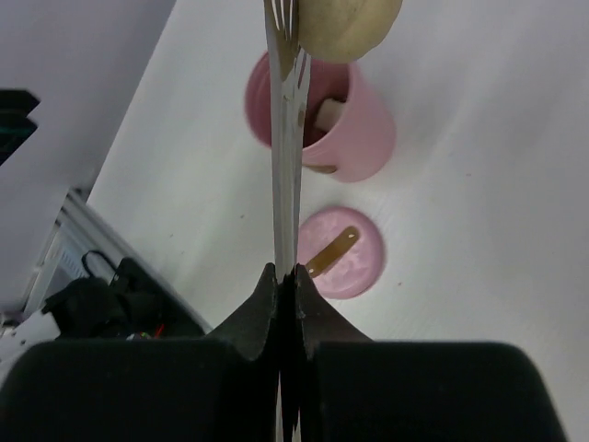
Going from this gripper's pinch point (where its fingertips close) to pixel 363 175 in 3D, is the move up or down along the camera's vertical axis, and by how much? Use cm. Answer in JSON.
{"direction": "up", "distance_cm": 7.3}

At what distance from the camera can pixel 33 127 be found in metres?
0.204

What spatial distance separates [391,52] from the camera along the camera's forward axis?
42.0 centimetres

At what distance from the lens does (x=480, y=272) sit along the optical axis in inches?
14.33

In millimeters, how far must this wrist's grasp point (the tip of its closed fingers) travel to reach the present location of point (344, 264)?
265

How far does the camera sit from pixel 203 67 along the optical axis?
21.70 inches

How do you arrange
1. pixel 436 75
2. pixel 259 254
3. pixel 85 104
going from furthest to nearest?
pixel 85 104 > pixel 259 254 > pixel 436 75

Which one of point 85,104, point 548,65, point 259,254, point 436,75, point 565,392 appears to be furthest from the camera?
point 85,104

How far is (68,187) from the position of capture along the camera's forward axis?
68.3cm

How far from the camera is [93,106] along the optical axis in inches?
25.00

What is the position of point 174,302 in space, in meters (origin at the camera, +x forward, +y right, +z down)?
(0.538, -0.178, 0.121)

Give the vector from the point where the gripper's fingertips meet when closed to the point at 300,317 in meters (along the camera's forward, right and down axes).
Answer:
(-0.059, 0.004, 0.003)

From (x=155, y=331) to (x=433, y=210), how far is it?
0.426m

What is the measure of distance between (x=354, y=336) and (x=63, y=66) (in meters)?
0.675

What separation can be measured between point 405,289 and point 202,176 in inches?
12.93

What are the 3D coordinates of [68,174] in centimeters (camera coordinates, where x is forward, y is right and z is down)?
(66.9, -42.1, -8.9)

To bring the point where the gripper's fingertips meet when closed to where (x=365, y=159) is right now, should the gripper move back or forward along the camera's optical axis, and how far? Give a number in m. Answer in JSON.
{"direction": "forward", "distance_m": 0.212}

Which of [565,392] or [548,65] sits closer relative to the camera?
[565,392]

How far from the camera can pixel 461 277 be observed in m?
0.372

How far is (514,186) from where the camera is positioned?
355 mm

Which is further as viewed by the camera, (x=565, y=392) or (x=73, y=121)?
(x=73, y=121)

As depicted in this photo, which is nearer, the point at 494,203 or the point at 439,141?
the point at 494,203

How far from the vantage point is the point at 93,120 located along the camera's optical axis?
64.9 cm

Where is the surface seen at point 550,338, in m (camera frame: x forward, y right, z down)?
(0.334, 0.242, 0.109)

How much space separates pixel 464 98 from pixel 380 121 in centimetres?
10.6

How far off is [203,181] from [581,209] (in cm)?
45.3

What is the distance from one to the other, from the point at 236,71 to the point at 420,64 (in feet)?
0.845
